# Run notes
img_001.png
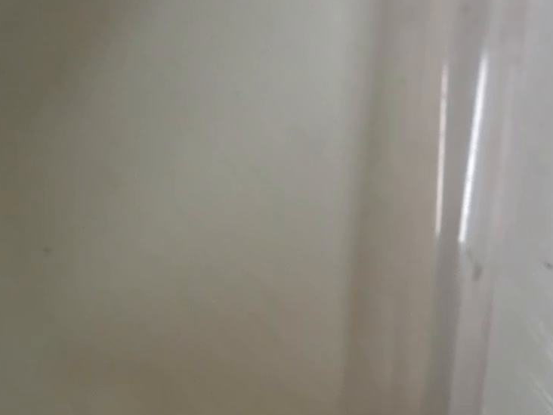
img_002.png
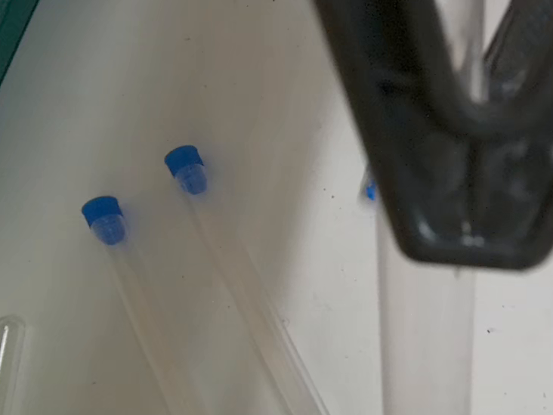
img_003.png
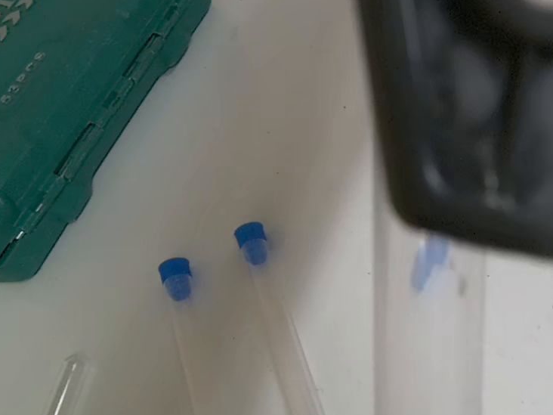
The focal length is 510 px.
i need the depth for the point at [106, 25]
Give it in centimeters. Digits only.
37
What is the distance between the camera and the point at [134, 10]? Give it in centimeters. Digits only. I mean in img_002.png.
34
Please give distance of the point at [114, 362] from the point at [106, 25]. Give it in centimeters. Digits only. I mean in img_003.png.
20
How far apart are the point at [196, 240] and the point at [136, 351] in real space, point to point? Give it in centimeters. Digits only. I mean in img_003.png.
7
